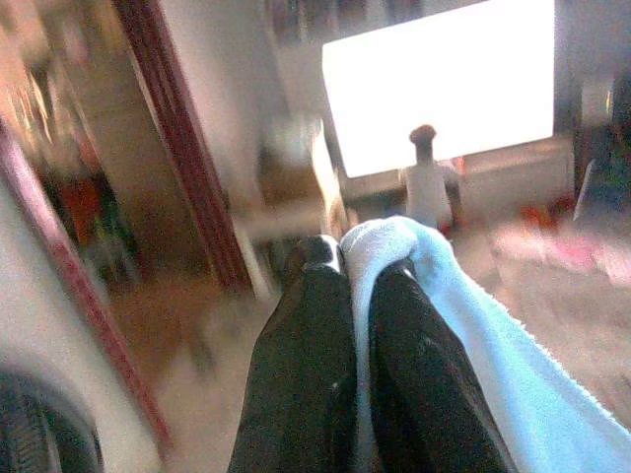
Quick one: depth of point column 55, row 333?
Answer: The distance from the camera to point column 55, row 333 is 37.1 in.
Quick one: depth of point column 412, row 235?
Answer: The distance from the camera to point column 412, row 235 is 3.5 in.
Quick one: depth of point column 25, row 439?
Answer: The distance from the camera to point column 25, row 439 is 16.7 in.
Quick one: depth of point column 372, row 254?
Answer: The distance from the camera to point column 372, row 254 is 3.1 in.
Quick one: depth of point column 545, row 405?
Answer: The distance from the camera to point column 545, row 405 is 3.7 in.
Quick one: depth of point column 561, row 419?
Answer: The distance from the camera to point column 561, row 419 is 3.6 in.
